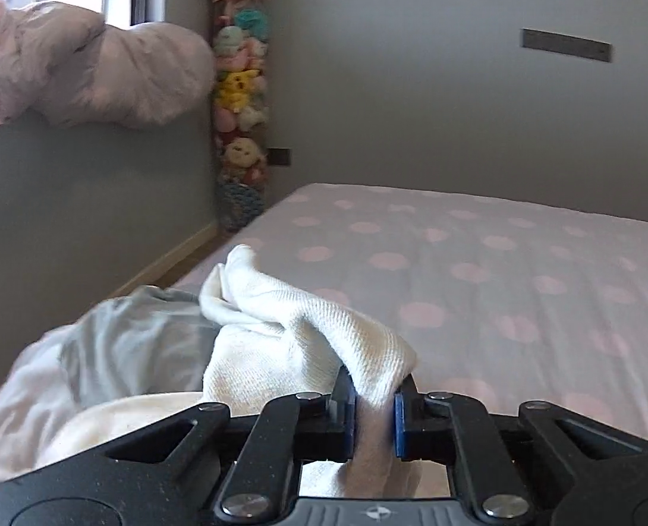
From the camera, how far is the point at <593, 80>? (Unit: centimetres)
154.7cm.
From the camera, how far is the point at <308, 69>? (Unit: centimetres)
194.6cm.
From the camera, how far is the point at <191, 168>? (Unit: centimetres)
193.7cm.
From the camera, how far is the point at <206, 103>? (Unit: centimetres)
194.6cm.
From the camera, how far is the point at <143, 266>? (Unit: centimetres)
171.5cm.
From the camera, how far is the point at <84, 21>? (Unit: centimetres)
88.4cm.
